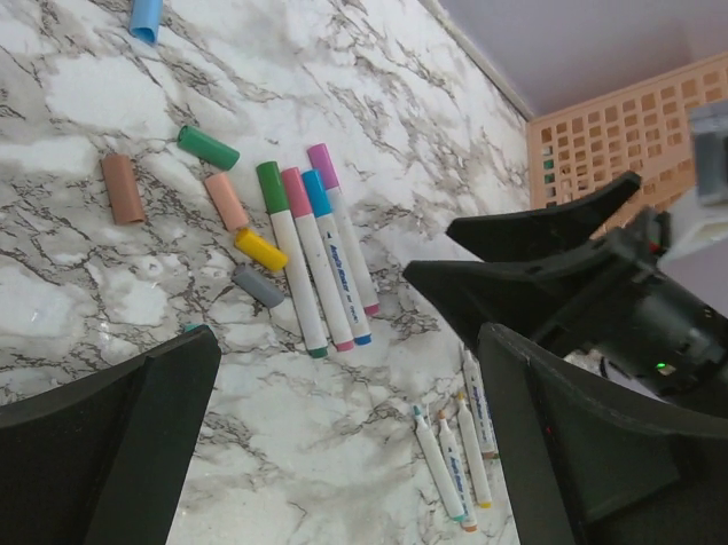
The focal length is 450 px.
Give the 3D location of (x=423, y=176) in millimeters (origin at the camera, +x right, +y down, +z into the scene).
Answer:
(54, -87, 411)

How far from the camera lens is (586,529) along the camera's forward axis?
3.12 inches

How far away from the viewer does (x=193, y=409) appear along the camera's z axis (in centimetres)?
12.8

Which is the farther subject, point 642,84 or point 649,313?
point 642,84

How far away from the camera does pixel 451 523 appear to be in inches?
14.55

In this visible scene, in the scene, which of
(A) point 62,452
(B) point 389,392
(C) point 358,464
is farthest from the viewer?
(B) point 389,392

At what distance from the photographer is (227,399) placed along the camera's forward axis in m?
0.235

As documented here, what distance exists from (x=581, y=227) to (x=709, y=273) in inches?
25.17

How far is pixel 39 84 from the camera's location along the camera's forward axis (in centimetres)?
19.0

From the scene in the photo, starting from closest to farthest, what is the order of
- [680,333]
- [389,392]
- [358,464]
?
[680,333] → [358,464] → [389,392]

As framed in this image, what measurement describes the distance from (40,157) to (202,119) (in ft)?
0.275

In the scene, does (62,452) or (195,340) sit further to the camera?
(195,340)

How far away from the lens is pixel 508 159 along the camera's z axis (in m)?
0.573

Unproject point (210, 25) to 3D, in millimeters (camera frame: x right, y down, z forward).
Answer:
(-88, -142, 258)

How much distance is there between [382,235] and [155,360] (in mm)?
260

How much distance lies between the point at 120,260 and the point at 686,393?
288 mm

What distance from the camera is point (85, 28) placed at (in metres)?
0.207

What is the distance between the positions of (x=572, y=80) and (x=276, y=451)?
0.619 m

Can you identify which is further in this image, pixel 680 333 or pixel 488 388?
pixel 680 333

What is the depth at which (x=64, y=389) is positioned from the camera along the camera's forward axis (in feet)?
0.295

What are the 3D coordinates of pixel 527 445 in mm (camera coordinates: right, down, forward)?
(39, 42, 106)

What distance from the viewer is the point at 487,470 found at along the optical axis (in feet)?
1.405

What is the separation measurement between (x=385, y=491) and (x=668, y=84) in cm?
55.8
